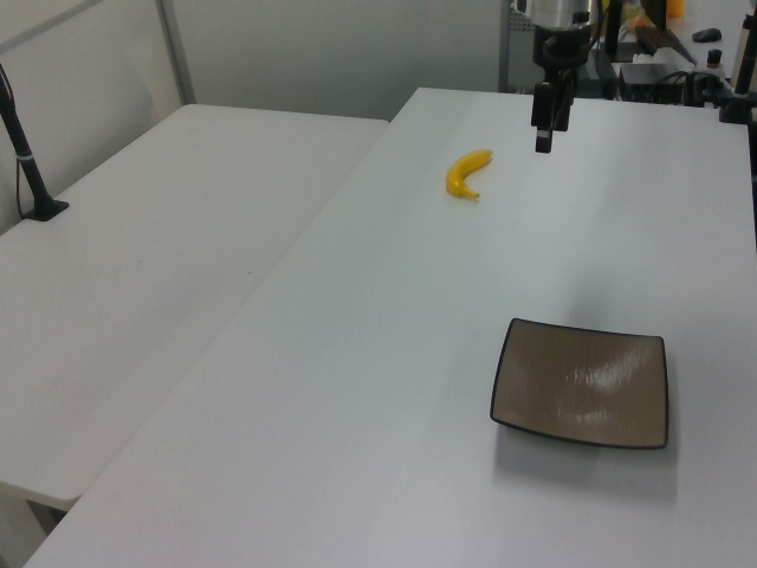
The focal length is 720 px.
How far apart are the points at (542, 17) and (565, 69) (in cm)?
7.7
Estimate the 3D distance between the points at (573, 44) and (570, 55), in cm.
1.4
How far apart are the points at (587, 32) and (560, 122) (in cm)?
15.7
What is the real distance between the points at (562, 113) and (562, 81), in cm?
9.2
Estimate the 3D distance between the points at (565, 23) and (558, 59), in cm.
5.0
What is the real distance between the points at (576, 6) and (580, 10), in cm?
0.7
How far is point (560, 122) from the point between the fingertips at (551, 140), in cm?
4.6
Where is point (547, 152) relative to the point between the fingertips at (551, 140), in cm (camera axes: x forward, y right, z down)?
-4.0, -1.6, 2.5
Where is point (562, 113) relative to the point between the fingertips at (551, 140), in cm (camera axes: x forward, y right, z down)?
1.7, 2.0, -4.5
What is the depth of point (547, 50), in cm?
97.5
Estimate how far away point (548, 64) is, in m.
0.98
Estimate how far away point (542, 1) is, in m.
0.94
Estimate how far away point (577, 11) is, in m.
0.93
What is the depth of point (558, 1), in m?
0.93
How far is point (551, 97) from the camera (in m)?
0.97
